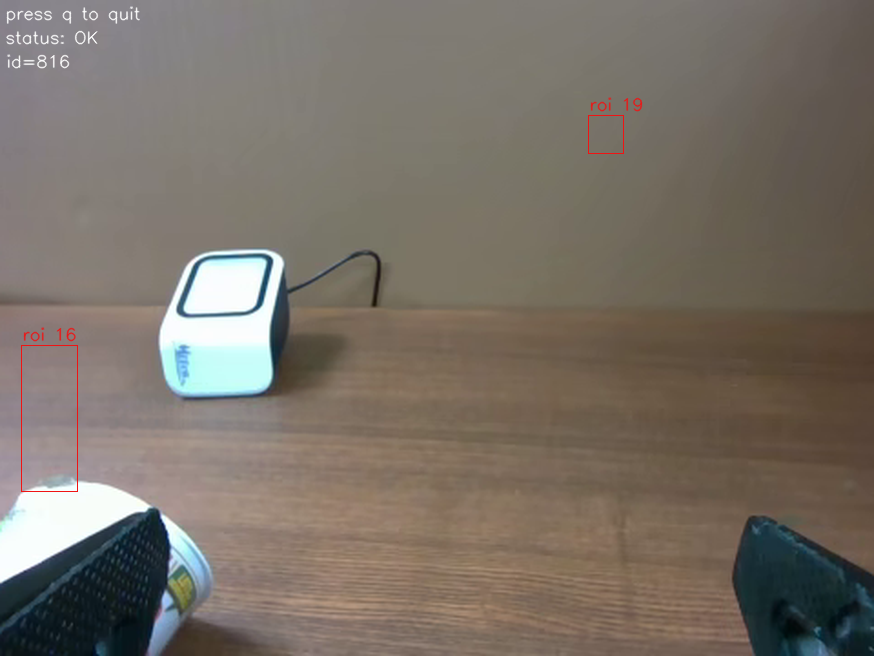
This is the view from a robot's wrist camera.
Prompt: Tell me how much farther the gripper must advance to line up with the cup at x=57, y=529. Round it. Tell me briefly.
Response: Looks like 4 in.

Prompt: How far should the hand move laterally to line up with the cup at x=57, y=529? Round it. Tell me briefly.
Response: 6 in to the left, approximately.

